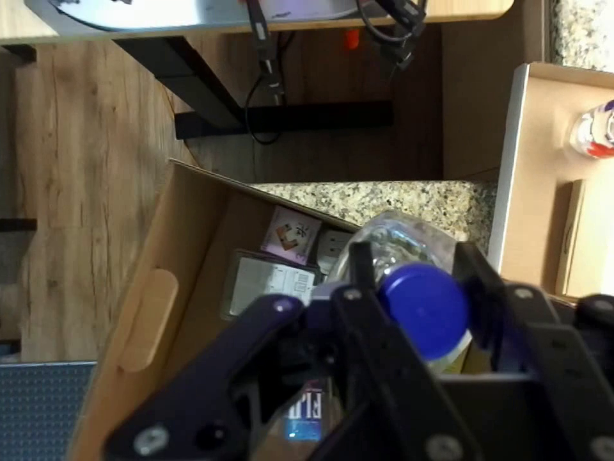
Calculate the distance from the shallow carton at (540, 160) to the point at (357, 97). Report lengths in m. My estimate is 0.937 m.
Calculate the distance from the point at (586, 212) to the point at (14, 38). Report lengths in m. My estimate is 0.746 m.
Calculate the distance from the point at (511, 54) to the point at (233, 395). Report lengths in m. My estimate is 0.958 m.
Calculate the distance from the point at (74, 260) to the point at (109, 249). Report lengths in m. My estimate is 0.117 m.
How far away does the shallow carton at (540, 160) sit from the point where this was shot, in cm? About 65.3 cm from the camera.
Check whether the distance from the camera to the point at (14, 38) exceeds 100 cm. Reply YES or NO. NO
